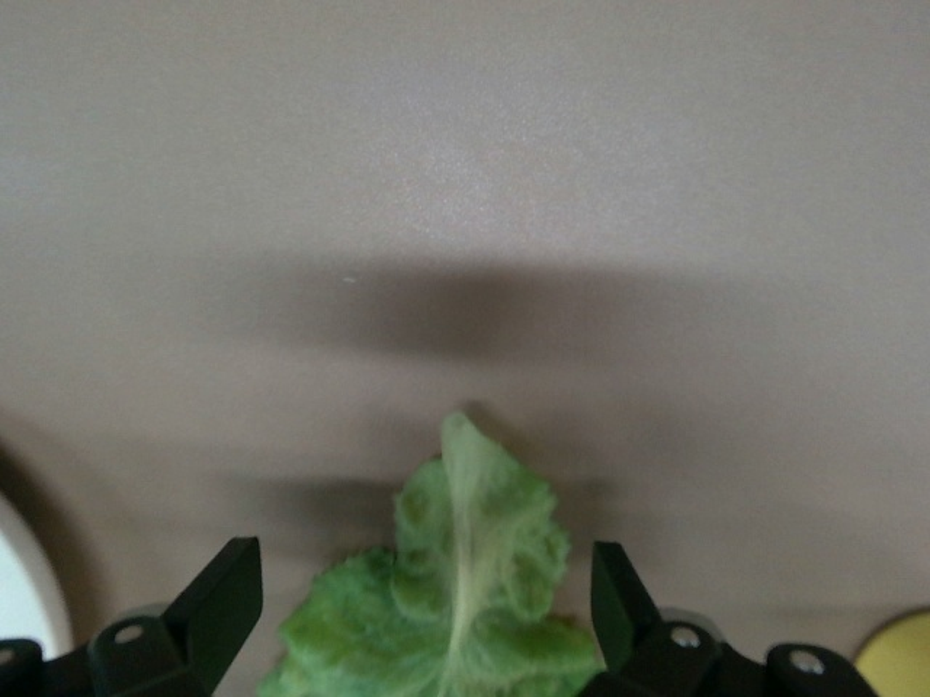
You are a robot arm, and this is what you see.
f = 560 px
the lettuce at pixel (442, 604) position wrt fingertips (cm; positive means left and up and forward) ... (0, -3, 3)
